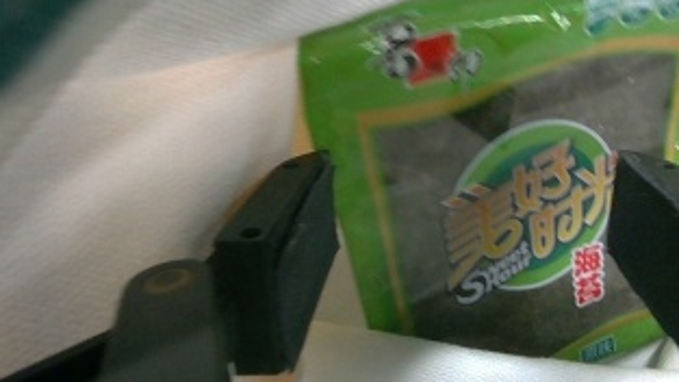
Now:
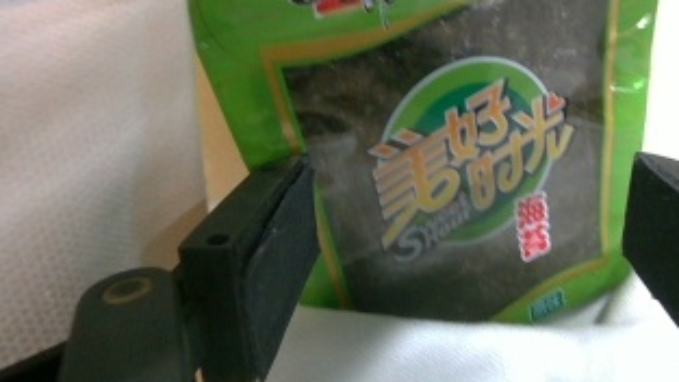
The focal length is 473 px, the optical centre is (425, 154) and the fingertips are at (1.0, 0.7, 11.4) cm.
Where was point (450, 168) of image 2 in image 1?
[514, 218]
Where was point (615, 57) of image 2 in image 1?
out of view
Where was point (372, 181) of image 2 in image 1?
[442, 229]
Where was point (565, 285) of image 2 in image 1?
[616, 332]
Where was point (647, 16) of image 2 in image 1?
out of view
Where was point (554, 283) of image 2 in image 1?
[606, 329]
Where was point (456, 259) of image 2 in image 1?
[514, 302]
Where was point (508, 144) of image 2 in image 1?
[570, 198]
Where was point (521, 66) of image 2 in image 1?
[587, 127]
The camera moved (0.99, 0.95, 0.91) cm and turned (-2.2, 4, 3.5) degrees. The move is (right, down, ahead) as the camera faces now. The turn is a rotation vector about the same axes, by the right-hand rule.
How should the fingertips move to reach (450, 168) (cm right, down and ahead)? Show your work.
In image 1: (514, 218)
Lens distortion: small
Without the rotation = (514, 218) rotated by (2.2, -4, -3.5) degrees = (483, 195)
Disparity in x = 483 - 450 = 33 px
Pixels from centre = 483 - 425 = 58 px
Depth = (focal length * move right - pixels from centre * move ahead) / disparity = (473 * 0.99 - 58 * 0.91) / 33 = (468.27 - 52.78) / 33 = 415.49 / 33 = 12.6 cm
Right of the camera = (x - centre x) * depth / focal length = (450 - 425) * 12.6 / 473 = 0.7 cm
Down from the camera = (y - centre y) * depth / focal length = (168 - 154) * 12.6 / 473 = 0.4 cm
Offset = (right, down, depth) - fingertips = (0.7, 0.4, 12.6) - (1.0, 0.7, 11.4) = (-0.3, -0.3, 1.2) cm
Would the fingertips close on that exact spot? maybe
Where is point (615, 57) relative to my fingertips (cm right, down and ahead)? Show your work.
In image 1: out of view, so can't triangulate
Depth by eye ~ 12.8 cm
Right of the camera = (x - centre x) * depth / focal length = (615 - 425) * 12.8 / 473 = 5.1 cm
Down from the camera = (y - centre y) * depth / focal length = (57 - 154) * 12.8 / 473 = -2.6 cm
Offset = (right, down, depth) - fingertips = (5.1, -2.6, 12.8) - (1.0, 0.7, 11.4) = (4.1, -3.3, 1.4) cm
Would the fingertips close on that exact spot? no
